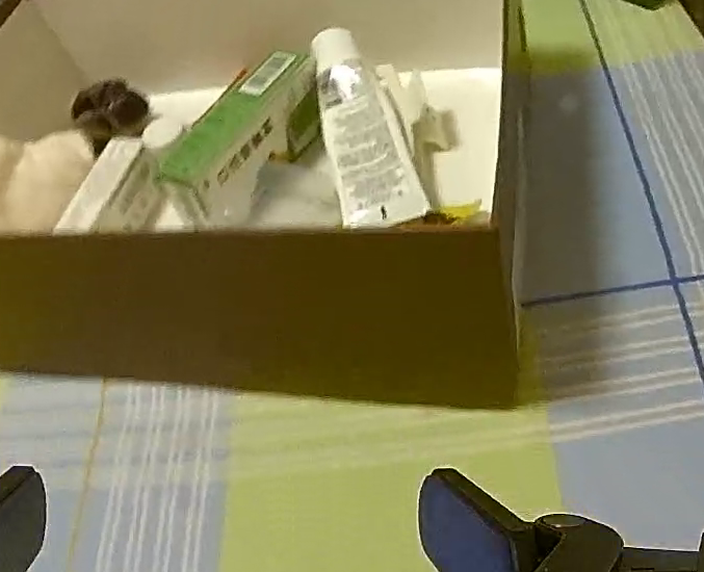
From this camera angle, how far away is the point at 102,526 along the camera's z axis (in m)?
0.34

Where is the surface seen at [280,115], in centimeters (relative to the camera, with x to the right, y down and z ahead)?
(-4.0, -9.8, 44.3)

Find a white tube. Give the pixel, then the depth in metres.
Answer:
(360, 133), 0.424 metres

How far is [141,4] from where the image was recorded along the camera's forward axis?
491mm

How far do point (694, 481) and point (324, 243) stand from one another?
184 millimetres

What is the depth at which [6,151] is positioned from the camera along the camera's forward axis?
0.44 m

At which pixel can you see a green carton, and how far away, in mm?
[235, 133], 418 mm

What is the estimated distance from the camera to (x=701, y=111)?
430mm

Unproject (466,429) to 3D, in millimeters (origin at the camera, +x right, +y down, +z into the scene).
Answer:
(52, 63, 342)

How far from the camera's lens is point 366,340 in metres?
0.32

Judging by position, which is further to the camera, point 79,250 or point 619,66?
point 619,66

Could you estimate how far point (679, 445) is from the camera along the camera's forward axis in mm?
311

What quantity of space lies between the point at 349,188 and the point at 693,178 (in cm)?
19.2

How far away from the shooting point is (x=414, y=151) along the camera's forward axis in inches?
16.68

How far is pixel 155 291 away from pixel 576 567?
0.850 feet

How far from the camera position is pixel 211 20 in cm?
49.5

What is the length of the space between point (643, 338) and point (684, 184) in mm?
105

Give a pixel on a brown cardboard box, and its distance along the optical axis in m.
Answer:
(214, 305), 0.317 m

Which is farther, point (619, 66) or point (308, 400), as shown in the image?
point (619, 66)

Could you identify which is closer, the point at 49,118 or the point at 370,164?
the point at 370,164
